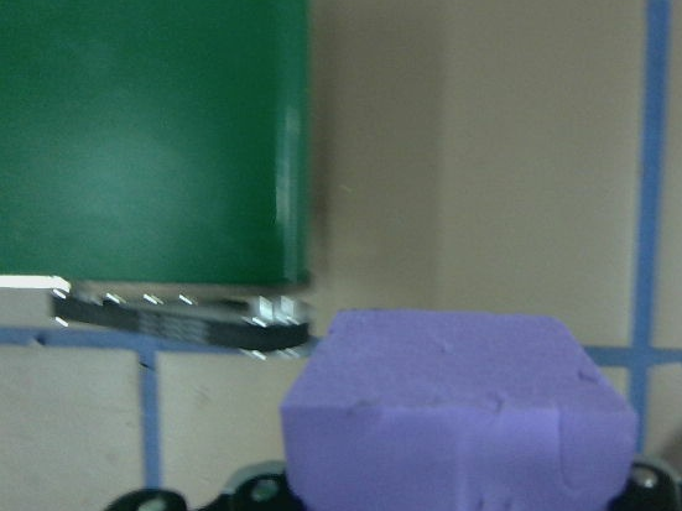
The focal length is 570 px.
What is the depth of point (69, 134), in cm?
20.6
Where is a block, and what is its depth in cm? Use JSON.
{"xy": [458, 408], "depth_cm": 10.6}
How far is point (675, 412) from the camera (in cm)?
27.2
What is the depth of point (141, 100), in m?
0.202
